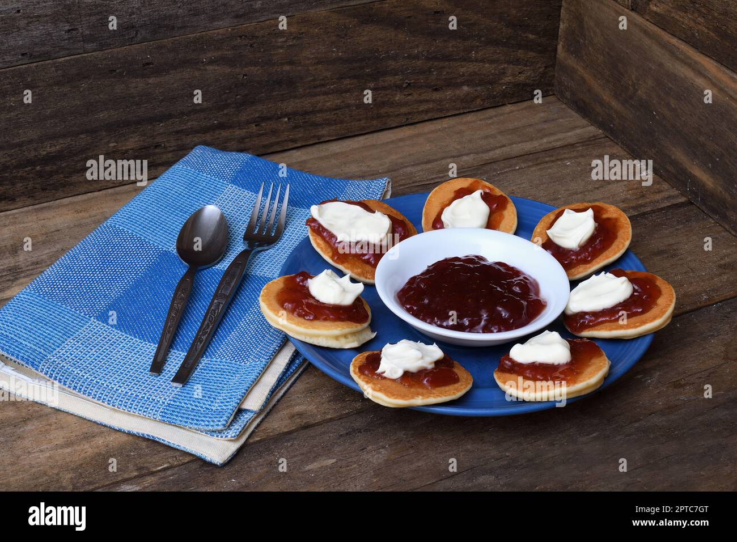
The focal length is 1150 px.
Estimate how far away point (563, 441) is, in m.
0.737
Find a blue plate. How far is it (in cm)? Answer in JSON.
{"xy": [466, 356], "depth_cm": 76.9}
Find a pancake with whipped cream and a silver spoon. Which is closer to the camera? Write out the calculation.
Pancake with whipped cream: pixel (410, 375), depth ~ 72.2 cm
Silver spoon: pixel (196, 255), depth ~ 86.9 cm
Depths: 72.2 < 86.9
Closer to the camera: pancake with whipped cream
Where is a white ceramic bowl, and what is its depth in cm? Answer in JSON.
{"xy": [464, 245], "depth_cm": 83.3}
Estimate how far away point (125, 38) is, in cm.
96.0
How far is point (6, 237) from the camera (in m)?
0.954
